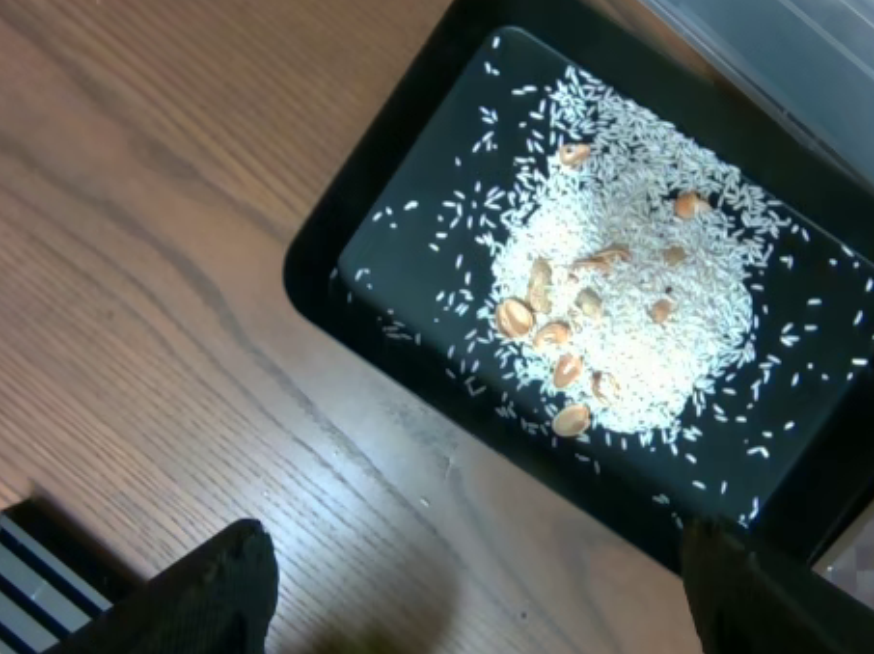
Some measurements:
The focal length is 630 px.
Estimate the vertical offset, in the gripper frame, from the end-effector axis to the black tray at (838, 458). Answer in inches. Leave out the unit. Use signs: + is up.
-4.4
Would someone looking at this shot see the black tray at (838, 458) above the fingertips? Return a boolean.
True
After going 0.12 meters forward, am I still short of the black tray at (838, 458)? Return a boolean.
True
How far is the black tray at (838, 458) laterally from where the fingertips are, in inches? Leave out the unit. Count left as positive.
-6.8
